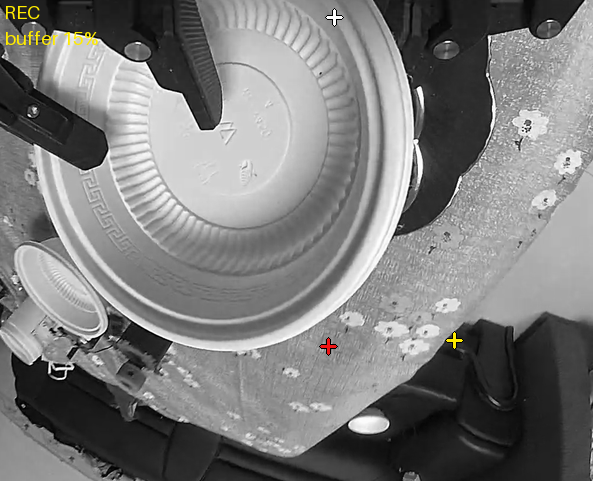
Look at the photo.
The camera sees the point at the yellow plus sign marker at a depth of 1.168 m.
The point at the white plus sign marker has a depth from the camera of 0.077 m.
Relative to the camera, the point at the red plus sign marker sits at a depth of 0.337 m.
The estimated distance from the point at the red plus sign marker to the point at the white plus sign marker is 0.304 m.
